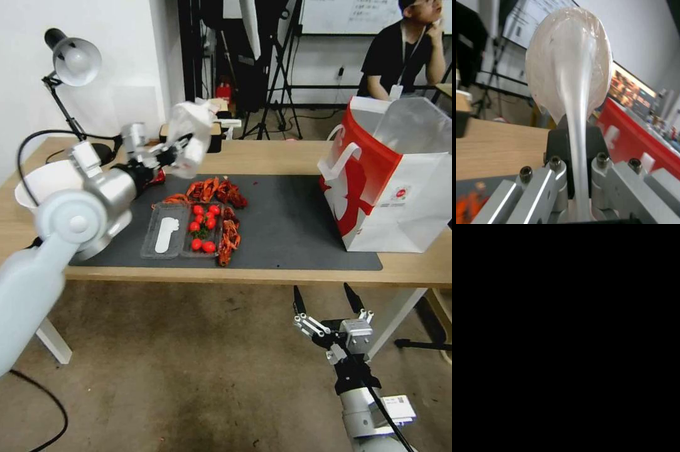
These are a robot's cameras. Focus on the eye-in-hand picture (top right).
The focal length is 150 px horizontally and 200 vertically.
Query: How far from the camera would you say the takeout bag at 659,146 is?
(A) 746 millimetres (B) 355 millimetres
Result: (B)
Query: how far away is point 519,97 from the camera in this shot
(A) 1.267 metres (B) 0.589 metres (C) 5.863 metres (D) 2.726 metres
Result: (D)
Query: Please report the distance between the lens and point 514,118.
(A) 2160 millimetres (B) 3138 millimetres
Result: (A)
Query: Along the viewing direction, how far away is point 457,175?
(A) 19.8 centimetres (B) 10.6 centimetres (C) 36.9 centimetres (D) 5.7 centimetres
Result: (C)
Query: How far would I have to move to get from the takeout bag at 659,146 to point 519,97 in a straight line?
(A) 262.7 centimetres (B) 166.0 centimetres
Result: (A)
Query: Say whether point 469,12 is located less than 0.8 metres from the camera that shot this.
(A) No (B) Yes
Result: (A)
